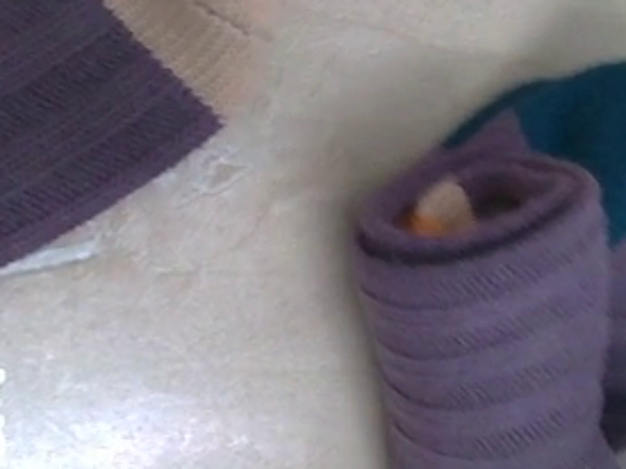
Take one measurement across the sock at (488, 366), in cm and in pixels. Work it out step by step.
True span ≈ 4.3 cm
Edges: (383, 382), (604, 350)
Apparent span = sqrt((604 - 383)^2 + (382 - 350)^2) = 223 px
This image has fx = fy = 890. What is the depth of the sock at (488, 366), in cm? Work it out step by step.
Distance from the camera = focal length * true span / apparent span = 890 * 4.3 / 223 = 17.2 cm
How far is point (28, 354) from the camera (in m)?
0.15
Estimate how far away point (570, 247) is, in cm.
15.5
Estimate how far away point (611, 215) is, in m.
0.17
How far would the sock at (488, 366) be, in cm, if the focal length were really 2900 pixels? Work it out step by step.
Distance from the camera = focal length * true span / apparent span = 2900 * 4.3 / 223 = 55.9 cm
